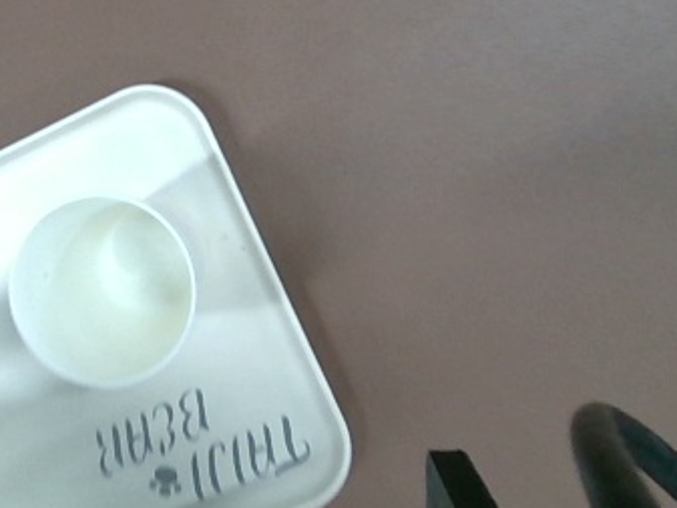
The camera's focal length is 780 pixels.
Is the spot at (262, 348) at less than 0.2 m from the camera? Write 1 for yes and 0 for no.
0
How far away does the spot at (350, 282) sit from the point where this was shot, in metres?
Approx. 0.383 m
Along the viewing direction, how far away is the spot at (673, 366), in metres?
Approx. 0.384 m
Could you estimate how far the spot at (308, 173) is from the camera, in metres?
Approx. 0.377 m
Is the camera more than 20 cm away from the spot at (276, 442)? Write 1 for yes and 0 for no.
1
